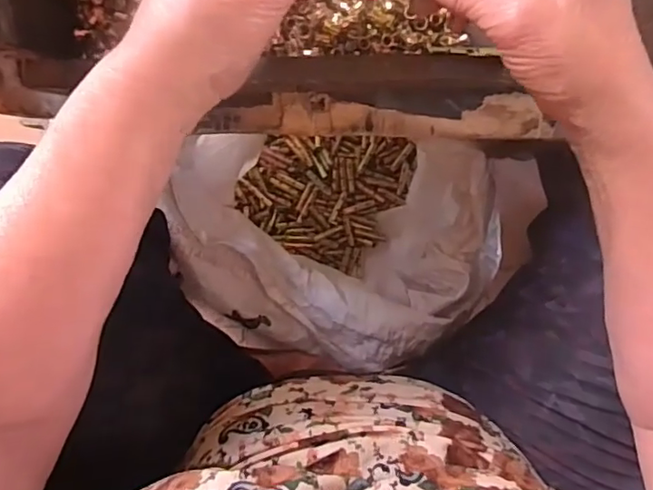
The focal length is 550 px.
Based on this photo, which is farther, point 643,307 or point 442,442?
point 442,442

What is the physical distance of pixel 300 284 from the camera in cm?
55.4

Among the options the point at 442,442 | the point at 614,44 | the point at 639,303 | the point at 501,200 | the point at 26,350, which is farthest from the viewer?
the point at 501,200

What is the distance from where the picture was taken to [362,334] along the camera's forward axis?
54.3 cm

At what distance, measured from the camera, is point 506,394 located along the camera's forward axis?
1.349ft

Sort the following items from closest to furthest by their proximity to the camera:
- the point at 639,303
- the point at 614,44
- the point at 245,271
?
the point at 614,44 → the point at 639,303 → the point at 245,271

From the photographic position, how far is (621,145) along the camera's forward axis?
0.258 m

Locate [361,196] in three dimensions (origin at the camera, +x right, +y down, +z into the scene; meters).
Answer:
(0.044, -0.062, 0.695)

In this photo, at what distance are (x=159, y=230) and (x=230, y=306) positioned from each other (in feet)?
0.403

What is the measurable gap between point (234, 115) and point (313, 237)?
1.101ft

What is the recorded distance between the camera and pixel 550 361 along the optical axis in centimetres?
39.1

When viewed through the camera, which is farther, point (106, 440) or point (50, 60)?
point (106, 440)

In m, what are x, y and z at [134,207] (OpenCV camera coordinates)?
(-0.096, -0.019, 0.277)

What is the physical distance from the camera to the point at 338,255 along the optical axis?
717 millimetres

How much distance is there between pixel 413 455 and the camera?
1.186 ft

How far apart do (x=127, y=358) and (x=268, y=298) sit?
19.1 cm

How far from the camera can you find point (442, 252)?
20.86 inches

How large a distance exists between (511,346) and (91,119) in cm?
33.4

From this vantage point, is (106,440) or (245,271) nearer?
(106,440)

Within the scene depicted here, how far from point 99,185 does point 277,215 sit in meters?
0.485

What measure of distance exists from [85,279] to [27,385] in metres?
0.060

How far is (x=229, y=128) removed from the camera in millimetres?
390

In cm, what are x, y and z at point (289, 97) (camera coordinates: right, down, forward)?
(-2.6, -10.3, 38.5)
